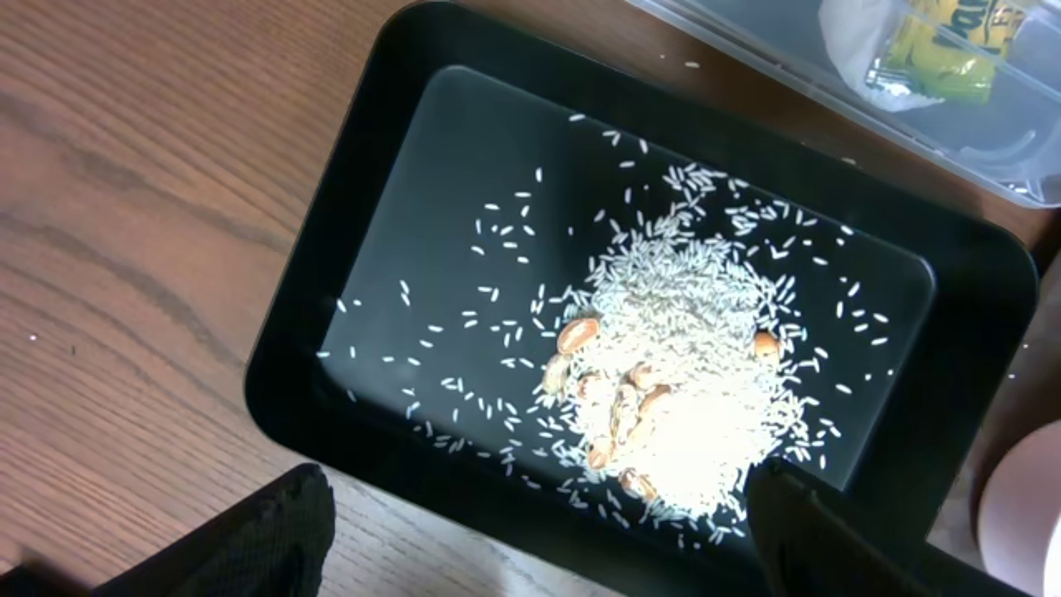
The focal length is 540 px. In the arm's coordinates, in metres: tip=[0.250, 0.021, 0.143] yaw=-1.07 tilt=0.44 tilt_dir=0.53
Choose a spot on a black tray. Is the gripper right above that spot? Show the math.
Black tray: pixel (348, 249)
Where the gripper would land: (537, 367)
Error right in the picture ≈ -0.087 m
Error up in the picture ≈ 0.053 m
Picture right, in the arm's axes = (cos(yaw), sin(yaw)) = (cos(-1.07), sin(-1.07)) = (0.480, -0.877)
Picture up, in the arm's axes = (-sin(yaw), cos(yaw)) = (0.877, 0.480)
Move = error right * picture right + error up * picture up = -0.087 * (0.480, -0.877) + 0.053 * (0.877, 0.480) = (0.005, 0.102) m
New position = tip + move = (0.250, 0.021) + (0.005, 0.102) = (0.255, 0.123) m
Distance to move = sqrt(0.005^2 + 0.102^2) = 0.102 m
Lined up (within 0.02 m)? 0.102 >= 0.02, so no
